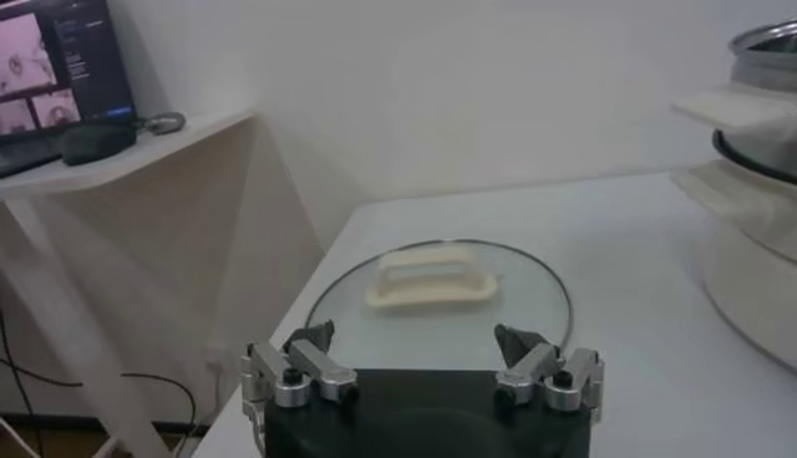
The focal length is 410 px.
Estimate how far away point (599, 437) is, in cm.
28.5
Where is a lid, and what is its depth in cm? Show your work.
Pixel: (416, 308)
Endpoints: (315, 304), (570, 304)
Size in the image = 570 - 315 = 255 px
Physical size ≈ 28.1 cm
Distance from the camera = focal length · physical size / size in the image = 410 · 28.1 / 255 = 45.2 cm
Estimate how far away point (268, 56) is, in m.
0.676
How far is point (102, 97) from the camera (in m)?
0.713
